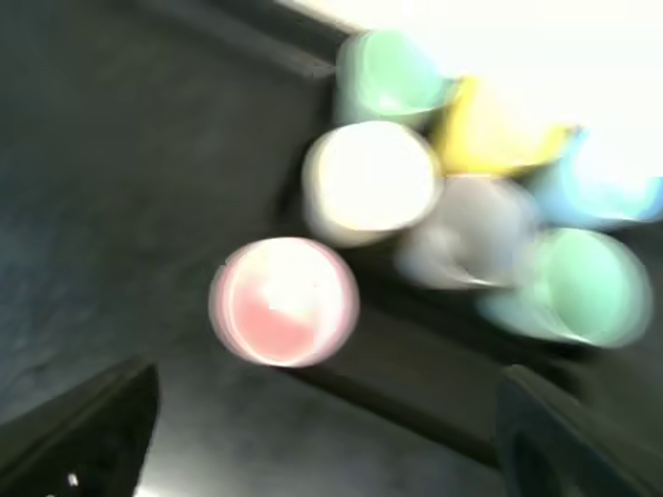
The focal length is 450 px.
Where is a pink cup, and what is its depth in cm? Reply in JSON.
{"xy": [283, 301], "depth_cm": 28.2}
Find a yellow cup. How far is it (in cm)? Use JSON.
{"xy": [499, 138], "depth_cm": 33.0}
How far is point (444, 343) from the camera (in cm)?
36.5
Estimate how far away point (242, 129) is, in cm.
39.5
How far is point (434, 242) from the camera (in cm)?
31.5
